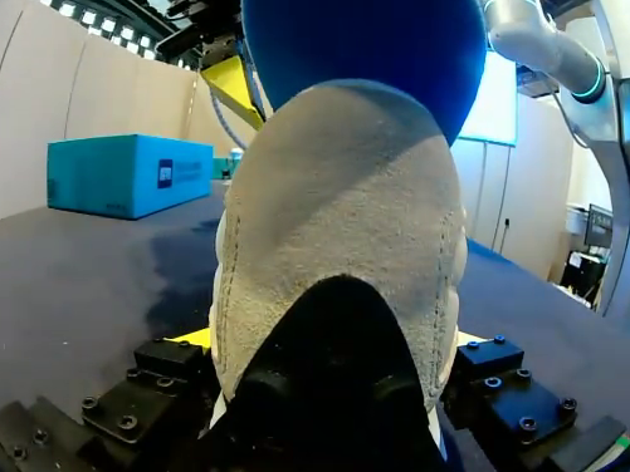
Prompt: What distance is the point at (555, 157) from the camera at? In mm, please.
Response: Approximately 1685 millimeters.

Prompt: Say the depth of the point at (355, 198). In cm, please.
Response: Approximately 6.6 centimeters.

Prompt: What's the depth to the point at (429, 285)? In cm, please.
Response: Approximately 6.8 centimeters.

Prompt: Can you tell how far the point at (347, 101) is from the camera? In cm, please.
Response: Approximately 6.3 centimeters.

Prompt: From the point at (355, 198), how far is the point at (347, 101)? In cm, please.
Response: Approximately 2.6 centimeters.

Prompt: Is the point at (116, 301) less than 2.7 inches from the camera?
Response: Nope.

